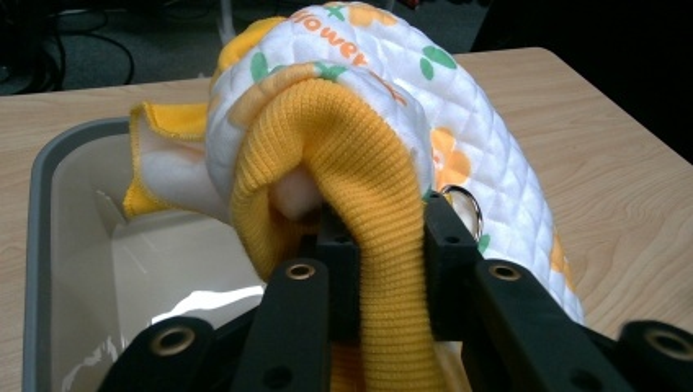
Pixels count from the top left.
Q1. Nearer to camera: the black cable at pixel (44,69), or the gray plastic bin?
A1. The gray plastic bin.

